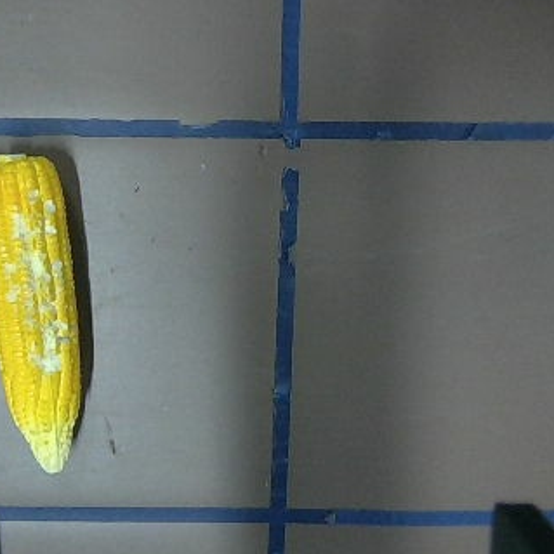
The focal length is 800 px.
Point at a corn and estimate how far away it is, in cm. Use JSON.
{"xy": [16, 197], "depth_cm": 37.4}
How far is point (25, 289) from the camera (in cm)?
38.2
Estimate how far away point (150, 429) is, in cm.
43.0
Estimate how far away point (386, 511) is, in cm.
44.1
